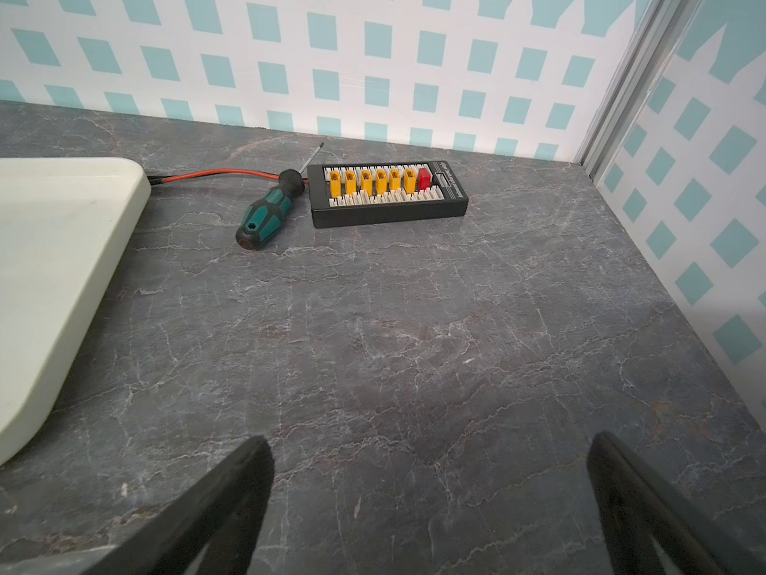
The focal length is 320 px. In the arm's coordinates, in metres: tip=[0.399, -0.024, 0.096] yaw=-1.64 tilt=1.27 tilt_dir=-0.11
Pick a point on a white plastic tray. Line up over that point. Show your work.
White plastic tray: at (55, 210)
Where the gripper would land: (404, 528)
Offset right in the image ≈ -0.283 m
Offset up in the image ≈ 0.179 m
Image right, in the arm's axes = (cos(yaw), sin(yaw)) = (cos(-1.64), sin(-1.64)) = (-0.069, -0.998)
Image up, in the arm's axes = (-sin(yaw), cos(yaw)) = (0.998, -0.069)
Move = offset right × image right + offset up × image up = -0.283 × (-0.069, -0.998) + 0.179 × (0.998, -0.069) = (0.198, 0.270) m
Target = tip + move = (0.399, -0.024) + (0.198, 0.270) = (0.597, 0.246) m
Length of the move = √(0.198² + 0.270²) = 0.335 m
Lined up already (within 0.02 m)? 0.335 ≥ 0.02, so no
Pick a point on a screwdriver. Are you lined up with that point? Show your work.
Screwdriver: at (266, 212)
Where the gripper would land: (404, 528)
Offset right in the image ≈ -0.120 m
Offset up in the image ≈ 0.180 m
Image right, in the arm's axes = (cos(yaw), sin(yaw)) = (cos(-1.64), sin(-1.64)) = (-0.069, -0.998)
Image up, in the arm's axes = (-sin(yaw), cos(yaw)) = (0.998, -0.069)
Move = offset right × image right + offset up × image up = -0.120 × (-0.069, -0.998) + 0.180 × (0.998, -0.069) = (0.188, 0.107) m
Target = tip + move = (0.399, -0.024) + (0.188, 0.107) = (0.587, 0.083) m
Length of the move = √(0.188² + 0.107²) = 0.216 m
Lined up (within 0.02 m)? 0.216 ≥ 0.02, so no
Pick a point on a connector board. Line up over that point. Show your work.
Connector board: at (412, 190)
Where the gripper would land: (404, 528)
Offset right in the image ≈ -0.006 m, ignoring height (the point only appears right of the landing spot because of the viewpoint)
Offset up in the image ≈ 0.249 m
Image right, in the arm's axes = (cos(yaw), sin(yaw)) = (cos(-1.64), sin(-1.64)) = (-0.069, -0.998)
Image up, in the arm's axes = (-sin(yaw), cos(yaw)) = (0.998, -0.069)
Move = offset right × image right + offset up × image up = -0.006 × (-0.069, -0.998) + 0.249 × (0.998, -0.069) = (0.249, -0.011) m
Target = tip + move = (0.399, -0.024) + (0.249, -0.011) = (0.648, -0.035) m
Length of the move = √(0.249² + (-0.011)²) = 0.249 m
Lined up already (within 0.02 m)? 0.249 ≥ 0.02, so no
